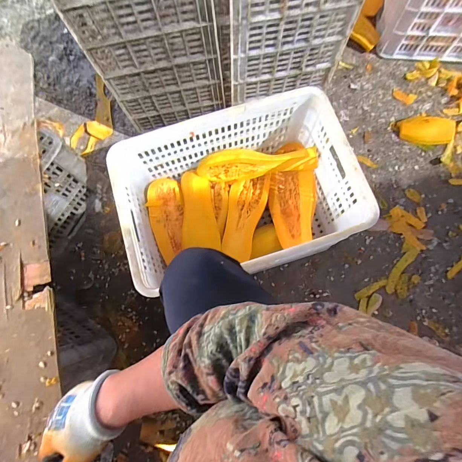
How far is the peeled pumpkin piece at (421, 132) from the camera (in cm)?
91.3
